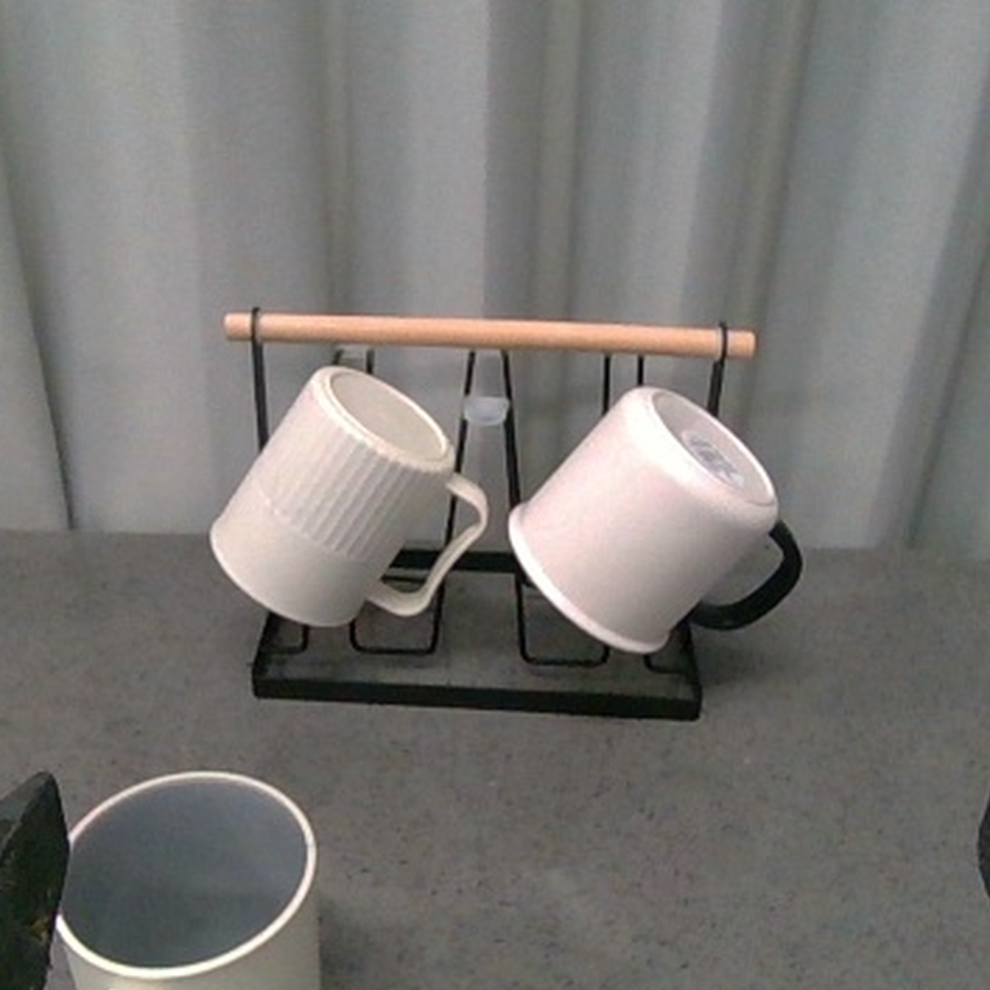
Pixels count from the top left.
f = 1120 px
**Estimate the left/right move needed to align the gripper with the smooth white mug at (661, 504). (Unit: centimetres)**
right: 9.5

**Need the left-right offset of the cup at (188, 901) wrt the fingertips. (Unit: centimetres)**
left: 9.1

**Forward distance along the gripper's pointing direction, fingertips to the smooth white mug at (661, 504)? (Unit: centimetres) Just the number.**
33.6

**Give the along-axis distance from the fingertip plane to the cup at (188, 901). (Unit: centimetres) Just the number.**
21.5

